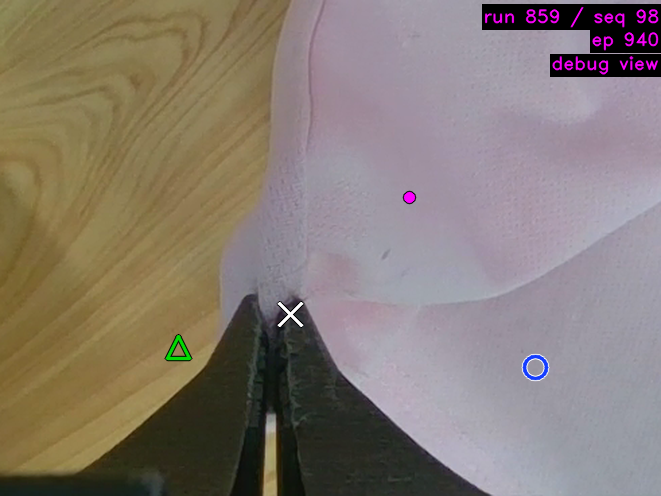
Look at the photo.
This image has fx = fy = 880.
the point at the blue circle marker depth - 262 mm
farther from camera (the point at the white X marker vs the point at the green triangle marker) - the point at the green triangle marker
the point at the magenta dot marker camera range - 230 mm
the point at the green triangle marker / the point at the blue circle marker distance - 110 mm
